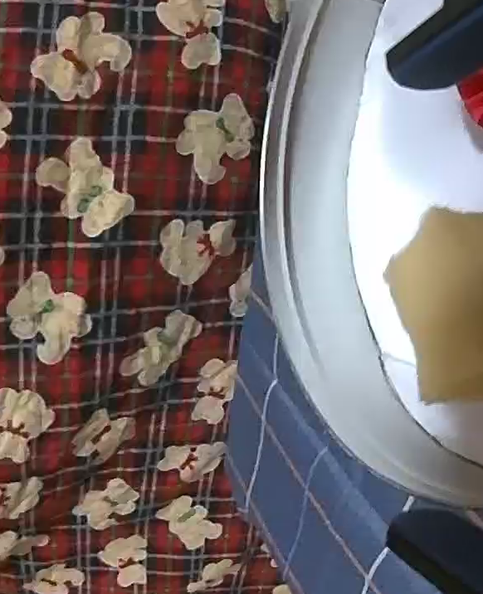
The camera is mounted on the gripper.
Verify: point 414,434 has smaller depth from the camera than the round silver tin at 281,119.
Yes.
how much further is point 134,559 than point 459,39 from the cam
46.5 cm, approximately.
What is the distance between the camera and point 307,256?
Estimated at 29.4 cm.
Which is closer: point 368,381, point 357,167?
Closer: point 368,381
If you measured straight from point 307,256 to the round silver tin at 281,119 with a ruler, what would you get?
The distance is about 8.4 cm.
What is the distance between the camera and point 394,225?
Roughly 26.9 cm.
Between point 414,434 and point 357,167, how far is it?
~16.3 cm
